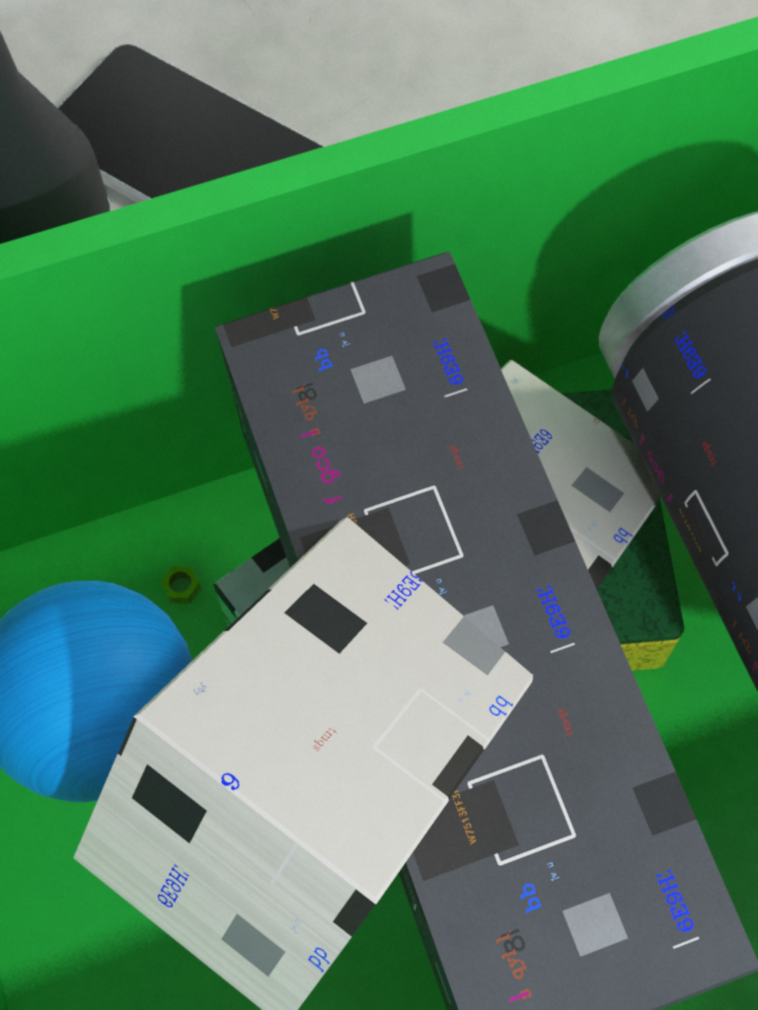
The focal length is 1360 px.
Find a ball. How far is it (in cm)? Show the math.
Location: (79, 683)
Endpoints: (6, 773), (130, 589)
Apparent size = √((130 − 6)² + (773 − 589)²) = 222 px
True size ≈ 5.7 cm
Depth = focal length × true size ÷ apparent size = 1360 × 5.7 ÷ 222 = 34.9 cm
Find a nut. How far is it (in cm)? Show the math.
Location: (176, 575)
Endpoints: (172, 566), (190, 602)
Apparent size = √((190 − 172)² + (602 − 566)²) = 40 px
True size ≈ 1.6 cm
Depth = focal length × true size ÷ apparent size = 1360 × 1.6 ÷ 40 = 54.4 cm
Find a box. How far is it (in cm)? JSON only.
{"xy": [330, 733], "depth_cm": 31.6}
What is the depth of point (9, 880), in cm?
48.4
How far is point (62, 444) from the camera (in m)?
0.48
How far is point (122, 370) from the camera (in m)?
0.45
